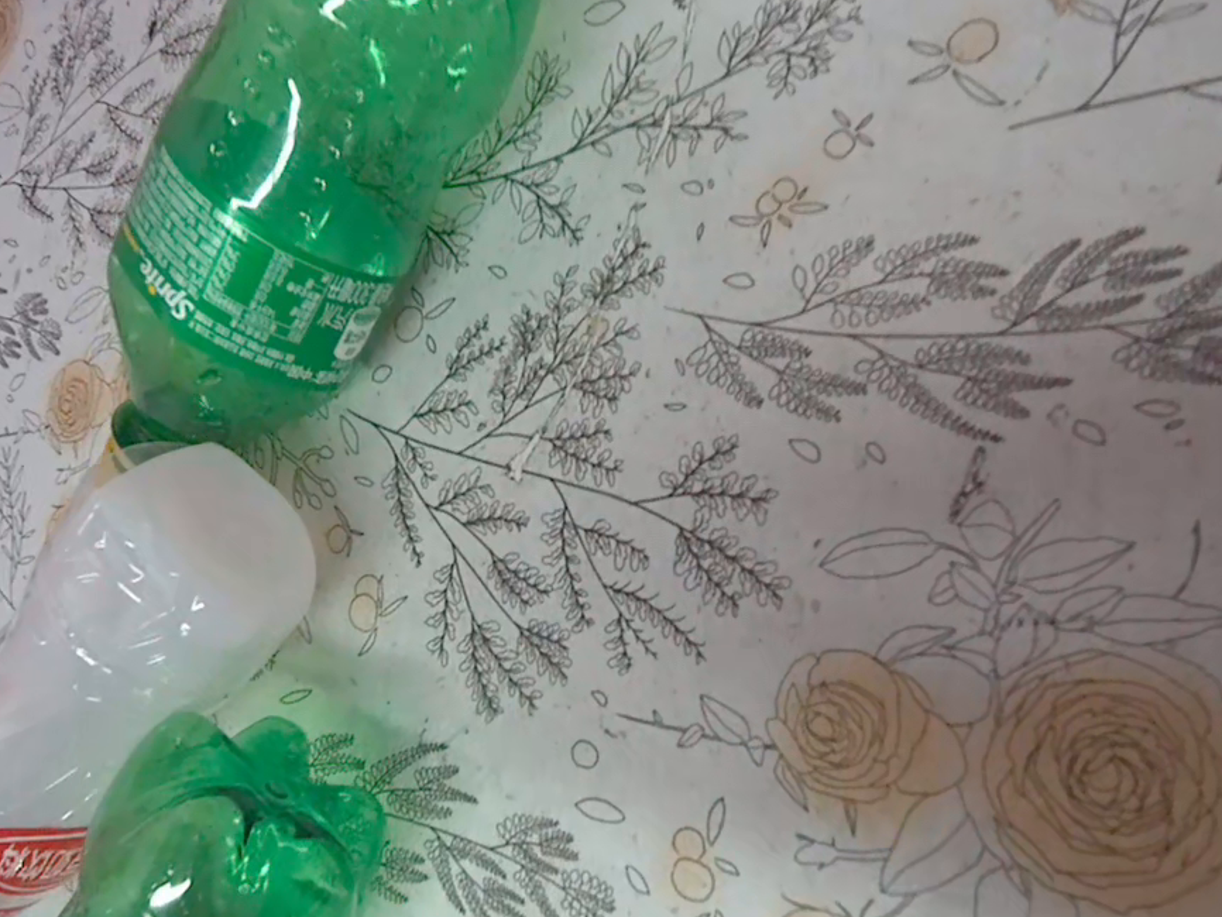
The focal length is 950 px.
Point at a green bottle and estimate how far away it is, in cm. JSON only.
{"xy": [367, 48], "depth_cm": 18.1}
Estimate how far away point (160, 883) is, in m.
0.19
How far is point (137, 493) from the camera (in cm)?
19.7
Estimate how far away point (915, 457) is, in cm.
17.6
